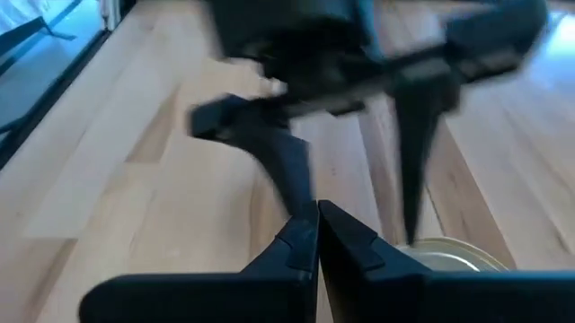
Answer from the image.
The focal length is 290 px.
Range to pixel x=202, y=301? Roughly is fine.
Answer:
~4 cm.
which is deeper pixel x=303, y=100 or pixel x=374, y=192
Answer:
Pixel x=374, y=192.
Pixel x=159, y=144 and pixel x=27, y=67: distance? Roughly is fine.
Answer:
~23 cm.
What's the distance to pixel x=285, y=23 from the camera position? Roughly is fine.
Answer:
~11 cm.
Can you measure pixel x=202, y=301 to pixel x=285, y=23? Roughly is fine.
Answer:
~10 cm.
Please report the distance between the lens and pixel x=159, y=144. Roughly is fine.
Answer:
~27 cm.
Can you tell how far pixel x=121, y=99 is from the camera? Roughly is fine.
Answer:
~31 cm.
